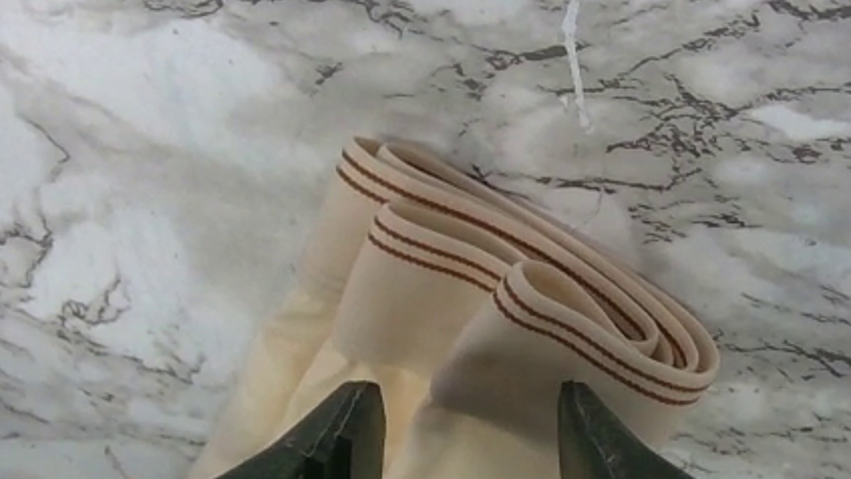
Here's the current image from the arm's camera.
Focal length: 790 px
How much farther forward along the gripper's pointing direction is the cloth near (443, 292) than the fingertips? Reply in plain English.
Ignoring sideways offset, the cloth near (443, 292) is ahead of the fingertips along the approach axis by 2.6 centimetres.
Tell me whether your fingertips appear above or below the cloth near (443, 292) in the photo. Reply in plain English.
In the photo, the fingertips are below the cloth near (443, 292).
